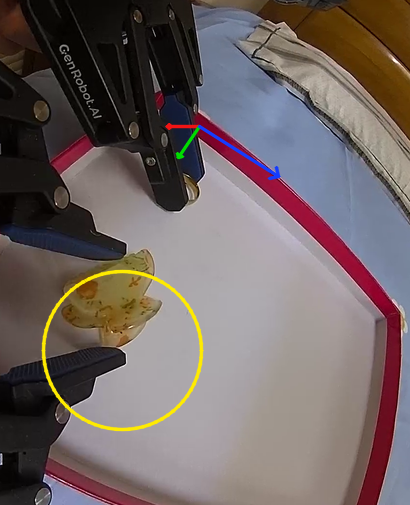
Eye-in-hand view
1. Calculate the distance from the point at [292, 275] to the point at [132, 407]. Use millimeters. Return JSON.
{"estimate_mm": 146}
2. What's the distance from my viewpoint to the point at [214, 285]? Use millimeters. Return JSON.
{"estimate_mm": 171}
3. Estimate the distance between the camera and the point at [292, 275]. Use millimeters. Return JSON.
{"estimate_mm": 212}
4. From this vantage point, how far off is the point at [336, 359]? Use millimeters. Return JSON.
{"estimate_mm": 201}
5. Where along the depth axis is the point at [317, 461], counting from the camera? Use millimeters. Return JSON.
{"estimate_mm": 152}
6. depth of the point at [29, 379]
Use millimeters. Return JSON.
{"estimate_mm": 62}
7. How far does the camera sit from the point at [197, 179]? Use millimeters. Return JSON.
{"estimate_mm": 188}
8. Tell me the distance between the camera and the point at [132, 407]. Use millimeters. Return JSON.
{"estimate_mm": 116}
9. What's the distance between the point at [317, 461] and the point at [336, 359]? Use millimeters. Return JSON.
{"estimate_mm": 79}
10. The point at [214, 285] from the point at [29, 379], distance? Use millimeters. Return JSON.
{"estimate_mm": 121}
